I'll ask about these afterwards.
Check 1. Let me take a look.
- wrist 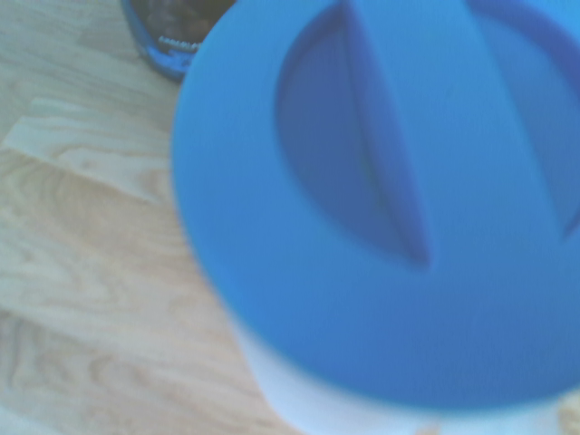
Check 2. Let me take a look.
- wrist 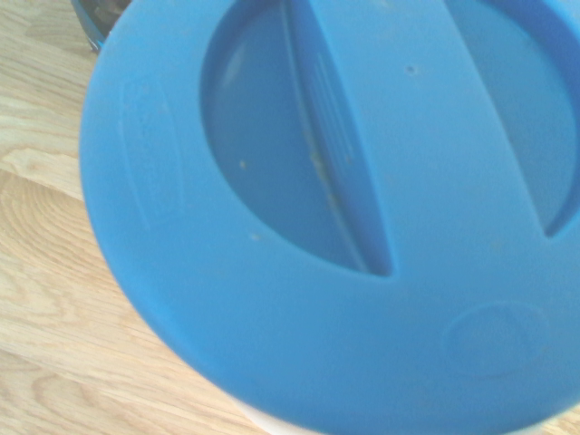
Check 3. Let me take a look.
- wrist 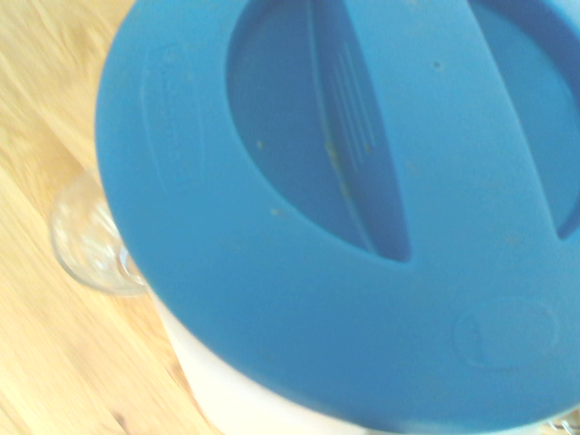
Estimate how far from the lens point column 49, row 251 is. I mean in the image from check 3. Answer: 429mm
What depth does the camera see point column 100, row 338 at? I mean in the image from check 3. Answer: 424mm
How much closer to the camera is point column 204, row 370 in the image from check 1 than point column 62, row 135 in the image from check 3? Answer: 109mm
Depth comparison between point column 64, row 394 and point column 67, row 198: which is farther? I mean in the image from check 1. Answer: point column 67, row 198
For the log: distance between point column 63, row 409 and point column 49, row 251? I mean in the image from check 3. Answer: 119mm
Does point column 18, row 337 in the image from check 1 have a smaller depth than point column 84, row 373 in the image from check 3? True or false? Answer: true
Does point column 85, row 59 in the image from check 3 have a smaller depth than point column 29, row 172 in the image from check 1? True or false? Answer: false
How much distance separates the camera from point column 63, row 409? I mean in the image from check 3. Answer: 415mm
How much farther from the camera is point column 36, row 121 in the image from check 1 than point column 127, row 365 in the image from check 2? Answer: 94mm
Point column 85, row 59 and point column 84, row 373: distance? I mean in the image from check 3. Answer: 254mm
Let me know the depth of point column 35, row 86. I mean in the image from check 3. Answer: 459mm
